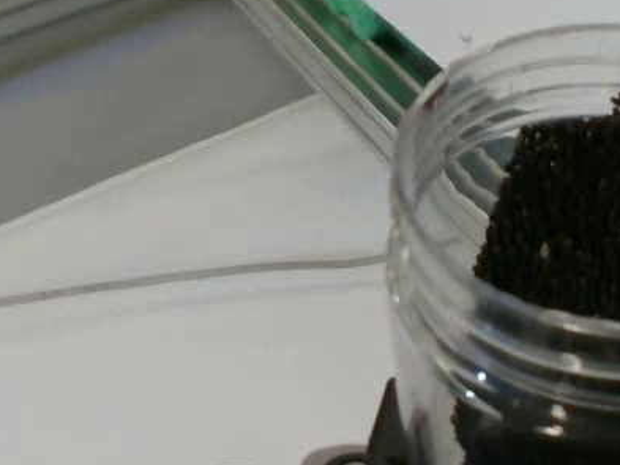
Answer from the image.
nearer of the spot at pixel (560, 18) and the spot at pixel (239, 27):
the spot at pixel (560, 18)
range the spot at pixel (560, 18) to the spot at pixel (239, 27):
0.640 metres
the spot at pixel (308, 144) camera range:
0.938 metres
